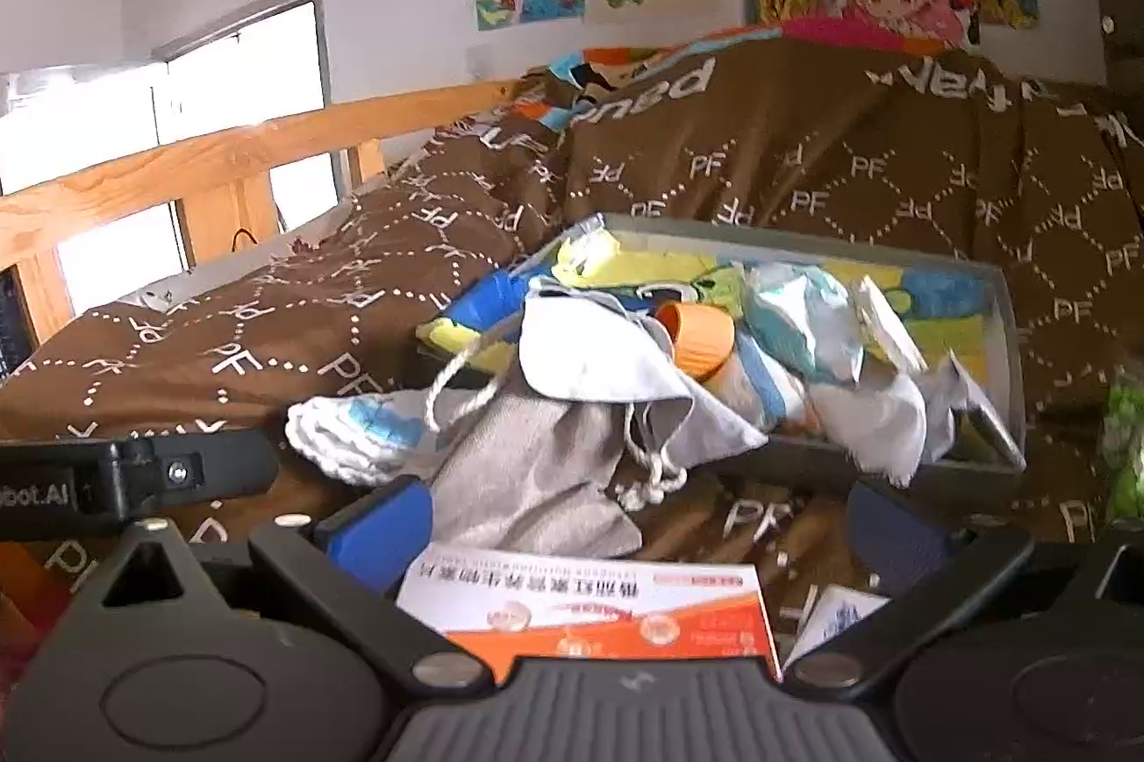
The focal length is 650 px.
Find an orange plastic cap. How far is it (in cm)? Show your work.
Position in the image: (698, 334)
Opposite edges: (686, 301), (719, 375)
Span in pixels = sqrt((719 - 686)^2 + (375 - 301)^2) = 81 px
Real span ≈ 4.1 cm
Distance = focal length * real span / span in pixels = 650 * 4.1 / 81 = 32.9 cm
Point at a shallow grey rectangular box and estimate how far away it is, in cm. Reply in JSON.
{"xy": [1004, 331], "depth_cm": 38.9}
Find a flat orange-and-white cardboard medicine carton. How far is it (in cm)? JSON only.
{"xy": [597, 610], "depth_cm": 20.0}
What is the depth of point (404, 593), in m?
0.193
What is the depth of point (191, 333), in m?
0.336
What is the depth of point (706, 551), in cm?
27.3
